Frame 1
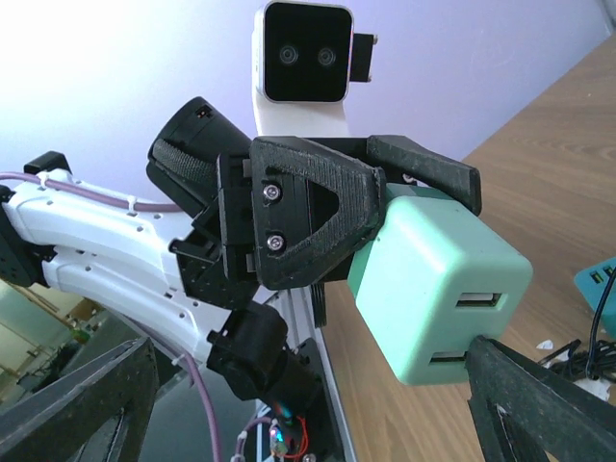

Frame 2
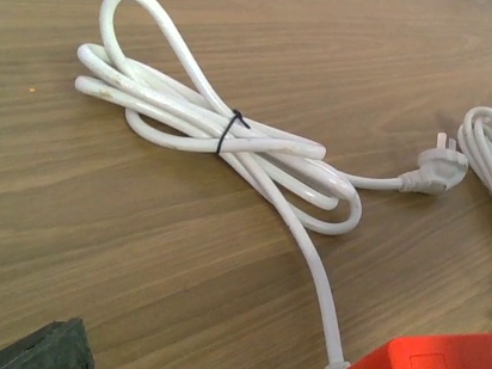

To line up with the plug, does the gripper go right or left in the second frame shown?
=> right
